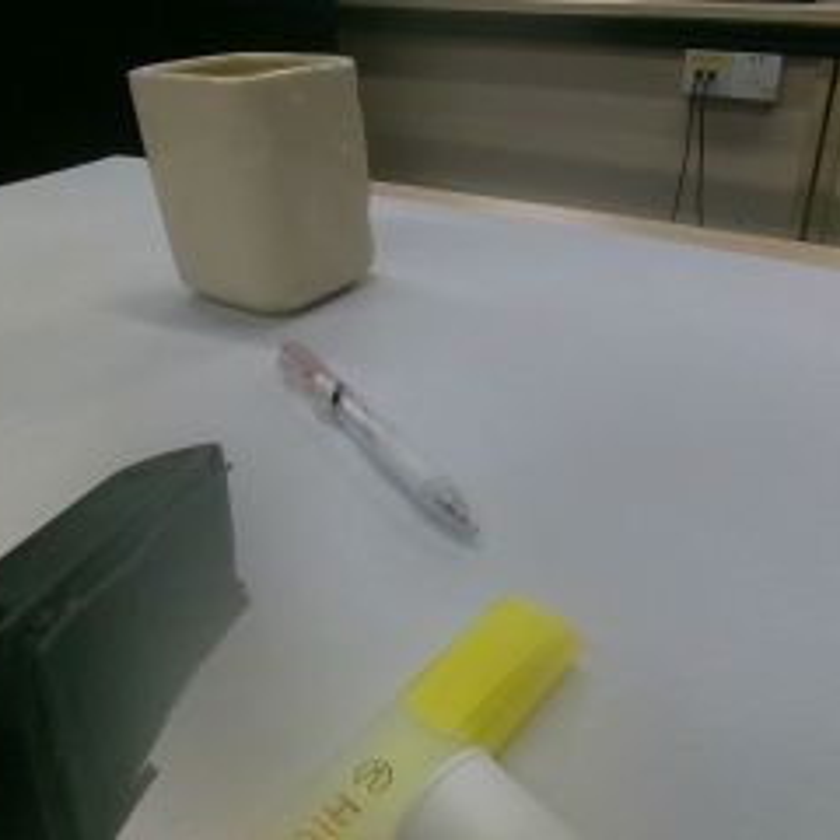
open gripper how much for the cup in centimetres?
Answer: 9.5 cm
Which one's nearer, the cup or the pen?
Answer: The pen
